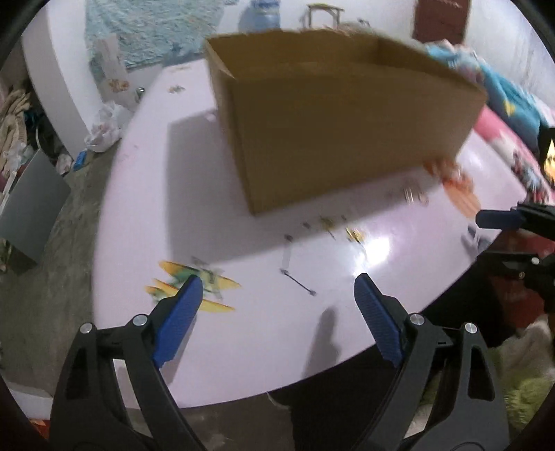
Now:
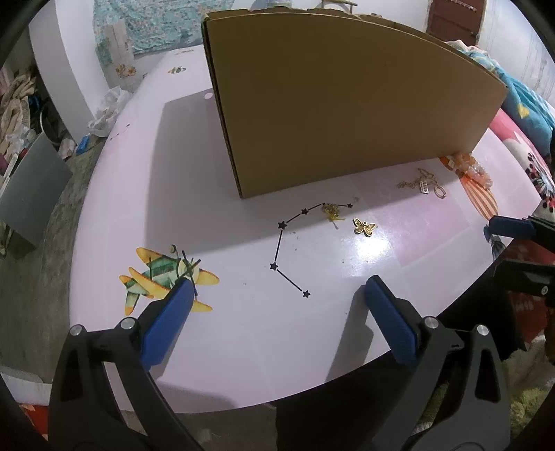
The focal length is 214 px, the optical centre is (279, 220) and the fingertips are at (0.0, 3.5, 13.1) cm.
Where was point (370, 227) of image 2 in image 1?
[360, 234]
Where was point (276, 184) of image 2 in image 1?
[281, 202]
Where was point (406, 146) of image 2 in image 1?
[391, 161]
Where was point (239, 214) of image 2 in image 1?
[251, 229]
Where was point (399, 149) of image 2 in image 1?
[385, 164]
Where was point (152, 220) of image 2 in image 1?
[172, 236]
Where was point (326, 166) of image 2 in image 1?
[322, 185]
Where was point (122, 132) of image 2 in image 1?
[130, 153]
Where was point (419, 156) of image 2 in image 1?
[405, 166]
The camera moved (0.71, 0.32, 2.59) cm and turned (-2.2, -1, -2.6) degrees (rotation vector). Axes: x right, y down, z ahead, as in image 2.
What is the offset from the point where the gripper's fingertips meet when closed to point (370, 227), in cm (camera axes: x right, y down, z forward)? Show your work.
In image 1: (360, 234)
Lens distortion: small
With the camera's turn undone = (360, 234) rotated by (2.2, 1, 2.6) degrees = (364, 230)
Parallax in x = 364 - 370 = -6 px, too small to triangulate
Depth by eye: about 13.5 cm
Right of the camera: about 6.2 cm
Down from the camera: about 0.4 cm
Offset = (right, down, depth) - fingertips = (6.2, 0.4, 13.5) - (0.0, 3.5, 13.1) = (6.2, -3.1, 0.4) cm
Between the fingers? no
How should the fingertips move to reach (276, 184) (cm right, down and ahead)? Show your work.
In image 1: (281, 202)
Lens distortion: small
With the camera's turn undone = (281, 202) rotated by (2.2, 1, 2.6) degrees = (286, 194)
Parallax in x = 286 - 276 = 10 px
Pixels from centre = 286 - 279 = 7 px
Depth = (focal length * move right - pixels from centre * move ahead) / parallax = (214 * 0.71 - 7 * 2.59) / 10 = (151.94 - 18.13) / 10 = 133.81 / 10 = 13.4 cm
Right of the camera = (x - centre x) * depth / focal length = (276 - 279) * 13.4 / 214 = -0.2 cm
Down from the camera = (y - centre y) * depth / focal length = (184 - 220) * 13.4 / 214 = -2.3 cm
Offset = (right, down, depth) - fingertips = (-0.2, -2.3, 13.4) - (0.0, 3.5, 13.1) = (-0.2, -5.8, 0.3) cm
Between the fingers? no
